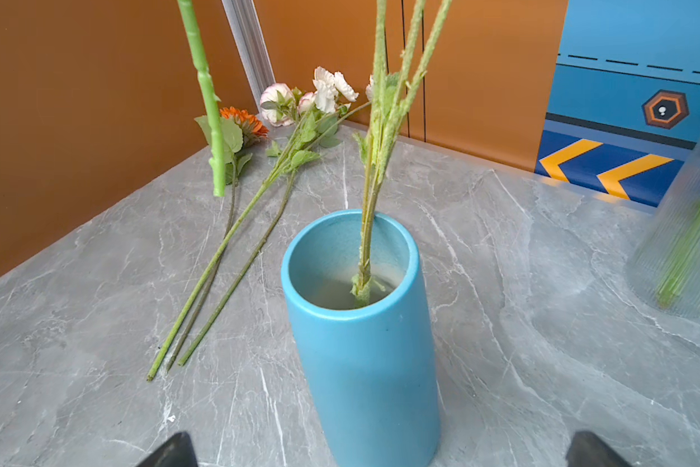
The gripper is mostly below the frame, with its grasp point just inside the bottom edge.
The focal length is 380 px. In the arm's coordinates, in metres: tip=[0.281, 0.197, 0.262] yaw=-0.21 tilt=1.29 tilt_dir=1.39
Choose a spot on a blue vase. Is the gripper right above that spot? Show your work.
Blue vase: pixel (366, 352)
Where the gripper would land: below the image
Offset right in the image: about -0.012 m
Offset up in the image: about 0.063 m
Image right, in the arm's axes = (cos(yaw), sin(yaw)) = (cos(-0.21), sin(-0.21)) = (0.978, -0.208)
Image up, in the arm's axes = (-sin(yaw), cos(yaw)) = (0.208, 0.978)
Move = offset right * image right + offset up * image up = -0.012 * (0.978, -0.208) + 0.063 * (0.208, 0.978) = (0.001, 0.064) m
Goal = tip + move = (0.281, 0.197) + (0.001, 0.064) = (0.282, 0.261) m
Distance to move = sqrt(0.001^2 + 0.064^2) = 0.064 m
Lined up (within 0.02 m)? 0.064 >= 0.02, so no
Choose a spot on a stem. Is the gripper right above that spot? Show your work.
Stem: pixel (217, 312)
Where the gripper would land: below the image
Offset right in the image: about -0.221 m
Offset up in the image: about 0.239 m
Image right, in the arm's axes = (cos(yaw), sin(yaw)) = (cos(-0.21), sin(-0.21)) = (0.978, -0.208)
Image up, in the arm's axes = (-sin(yaw), cos(yaw)) = (0.208, 0.978)
Move = offset right * image right + offset up * image up = -0.221 * (0.978, -0.208) + 0.239 * (0.208, 0.978) = (-0.166, 0.280) m
Goal = tip + move = (0.281, 0.197) + (-0.166, 0.280) = (0.115, 0.477) m
Distance to move = sqrt((-0.166)^2 + 0.280^2) = 0.326 m
Lined up (within 0.02 m)? 0.326 >= 0.02, so no
